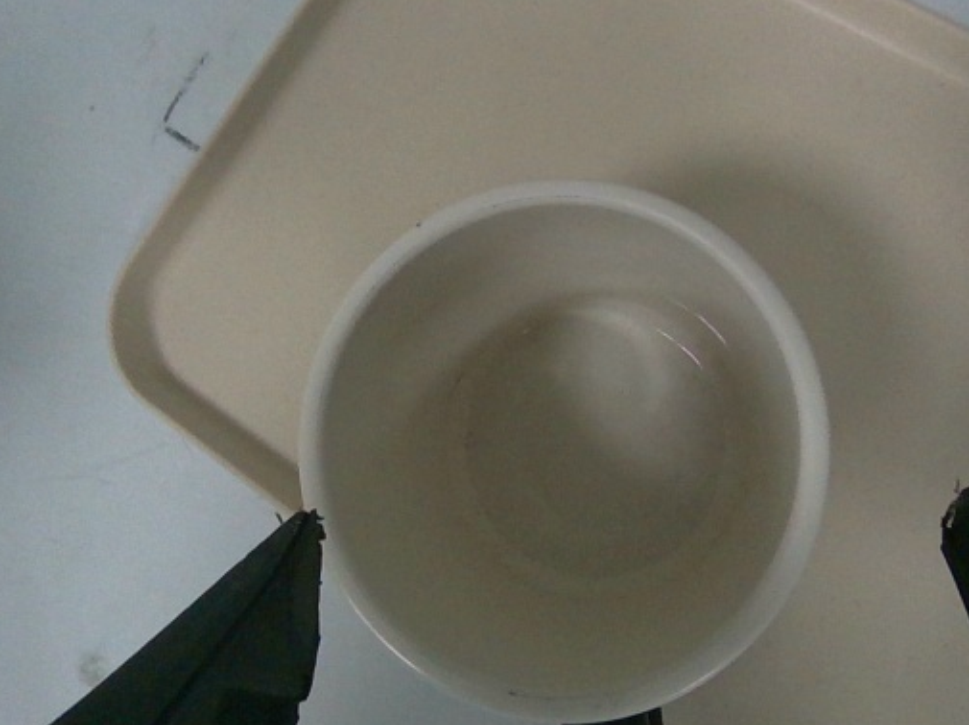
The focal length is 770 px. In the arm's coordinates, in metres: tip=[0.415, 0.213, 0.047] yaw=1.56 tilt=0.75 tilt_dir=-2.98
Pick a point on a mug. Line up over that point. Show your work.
Mug: at (567, 430)
Where the gripper would land: (627, 513)
Gap right in the image: about -0.016 m
Gap up in the image: about 0.022 m
Image right, in the arm's axes = (cos(yaw), sin(yaw)) = (cos(1.56), sin(1.56)) = (0.011, 1.000)
Image up, in the arm's axes = (-sin(yaw), cos(yaw)) = (-1.000, 0.011)
Move = gap right * image right + gap up * image up = -0.016 * (0.011, 1.000) + 0.022 * (-1.000, 0.011) = (-0.022, -0.016) m
Target = tip + move = (0.415, 0.213) + (-0.022, -0.016) = (0.393, 0.197) m
Distance to move = sqrt((-0.022)^2 + (-0.016)^2) = 0.027 m
Lined up before the move (within 0.02 m)? 0.027 >= 0.02, so no
